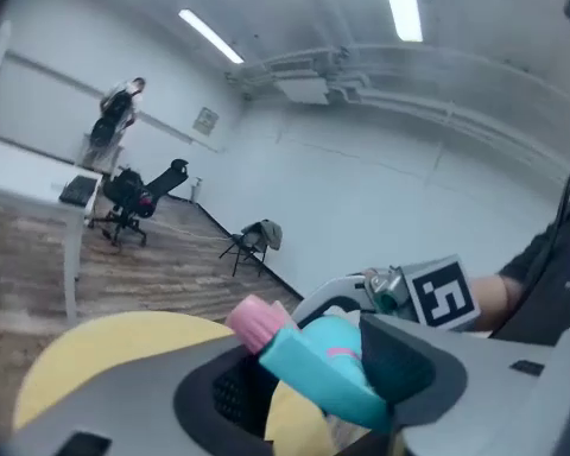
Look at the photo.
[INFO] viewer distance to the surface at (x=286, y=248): 3.08 m
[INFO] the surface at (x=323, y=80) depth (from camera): 2.32 m
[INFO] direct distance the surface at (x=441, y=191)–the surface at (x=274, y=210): 2.74 m
